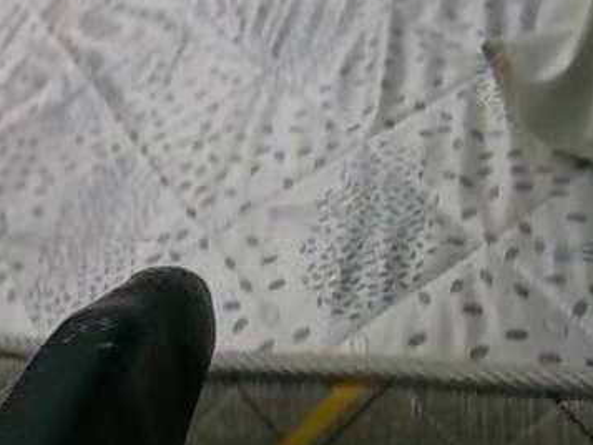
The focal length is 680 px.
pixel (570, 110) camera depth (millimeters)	298
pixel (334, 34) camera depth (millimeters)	460
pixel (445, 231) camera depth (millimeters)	321
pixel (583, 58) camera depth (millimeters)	278
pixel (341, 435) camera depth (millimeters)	294
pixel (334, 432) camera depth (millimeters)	294
